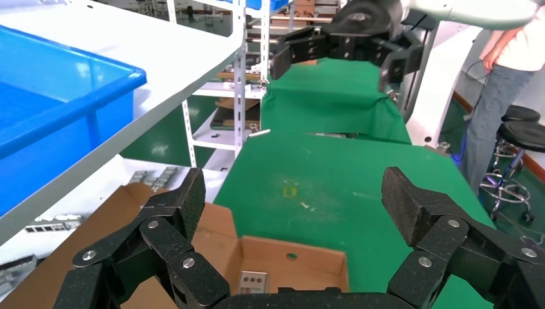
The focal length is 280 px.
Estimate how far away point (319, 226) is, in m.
0.560
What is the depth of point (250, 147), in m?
0.797
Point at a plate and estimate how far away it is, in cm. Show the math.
Pixel: (251, 282)
Edge pixels: (239, 282), (267, 284)
Apparent size = √((267 - 239)² + (284 - 282)²) = 28 px
Physical size ≈ 4.5 cm
Depth = focal length · physical size / apparent size = 280 · 4.5 / 28 = 45.0 cm
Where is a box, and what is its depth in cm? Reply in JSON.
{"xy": [289, 264], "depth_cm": 47.7}
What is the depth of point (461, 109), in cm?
301.8
